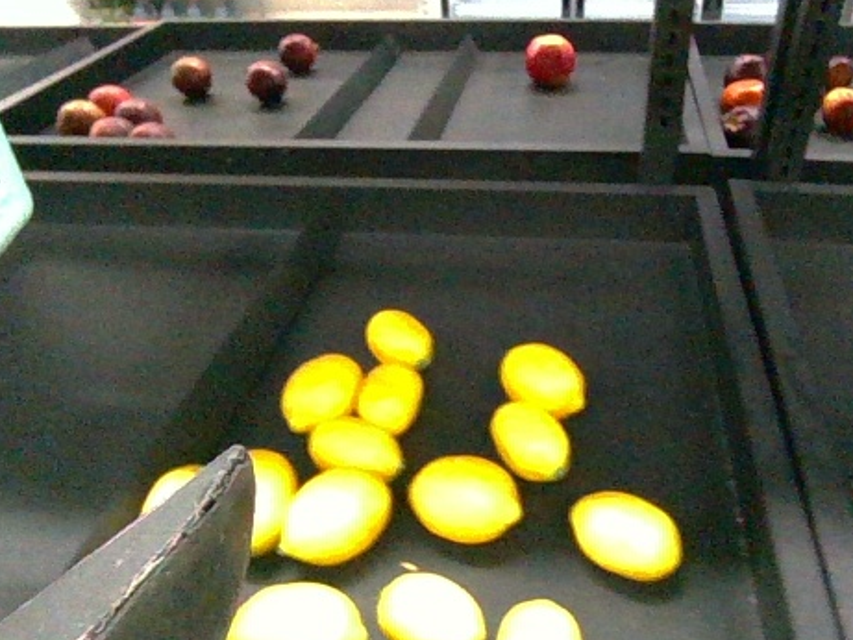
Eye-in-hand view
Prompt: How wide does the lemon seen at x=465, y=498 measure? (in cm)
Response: 8.6

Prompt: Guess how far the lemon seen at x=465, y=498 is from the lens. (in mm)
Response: 566

